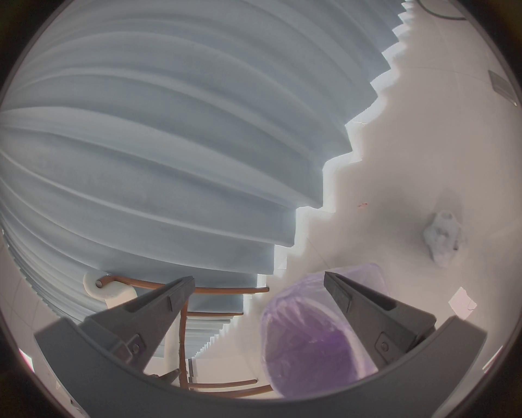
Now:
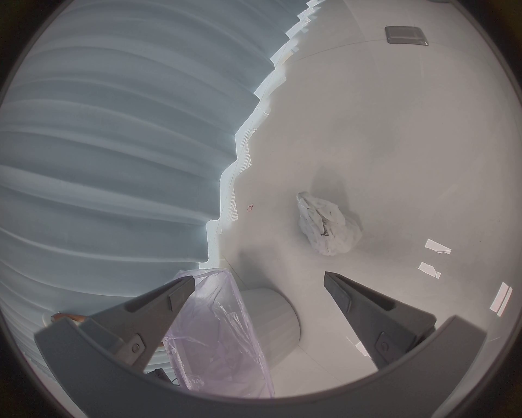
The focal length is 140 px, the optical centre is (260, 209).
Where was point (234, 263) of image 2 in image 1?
[328, 254]
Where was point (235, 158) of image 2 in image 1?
[350, 148]
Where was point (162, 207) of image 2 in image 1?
[272, 184]
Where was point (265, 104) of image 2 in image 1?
[383, 102]
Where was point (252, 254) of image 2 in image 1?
[356, 252]
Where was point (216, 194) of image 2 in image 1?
[319, 181]
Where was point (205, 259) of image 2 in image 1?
[291, 244]
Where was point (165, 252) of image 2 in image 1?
[257, 230]
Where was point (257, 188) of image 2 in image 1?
[374, 186]
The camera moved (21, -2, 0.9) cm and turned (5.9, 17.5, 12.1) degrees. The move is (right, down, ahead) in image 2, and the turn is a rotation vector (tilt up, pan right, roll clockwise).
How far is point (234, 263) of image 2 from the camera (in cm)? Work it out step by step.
Match in image 1: (328, 254)
Lens distortion: too large to triangulate
Depth ≈ 46.0 cm
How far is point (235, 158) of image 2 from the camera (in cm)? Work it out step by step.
Match in image 1: (350, 148)
Lens distortion: too large to triangulate
Depth ≈ 50.2 cm
